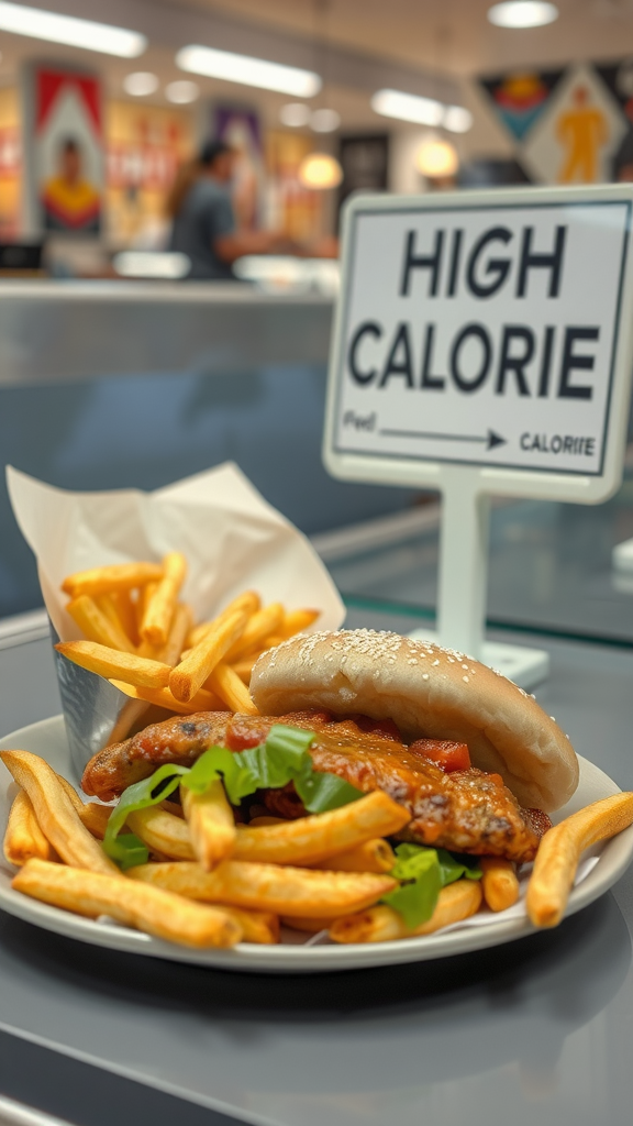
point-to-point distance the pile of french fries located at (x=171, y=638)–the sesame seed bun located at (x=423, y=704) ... 7.7 in
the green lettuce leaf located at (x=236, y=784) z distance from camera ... 20.7 in
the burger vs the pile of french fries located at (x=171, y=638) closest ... the burger
